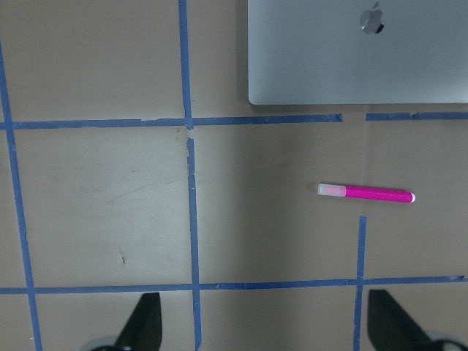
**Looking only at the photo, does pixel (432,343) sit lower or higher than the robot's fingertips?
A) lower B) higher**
A

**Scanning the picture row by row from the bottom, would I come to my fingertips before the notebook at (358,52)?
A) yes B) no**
A

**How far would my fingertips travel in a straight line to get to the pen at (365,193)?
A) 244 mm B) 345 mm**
B

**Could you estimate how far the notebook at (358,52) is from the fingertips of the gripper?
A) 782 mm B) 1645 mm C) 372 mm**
C

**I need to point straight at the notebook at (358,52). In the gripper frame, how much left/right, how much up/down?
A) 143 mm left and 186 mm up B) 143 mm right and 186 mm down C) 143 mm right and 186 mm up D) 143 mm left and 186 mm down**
C

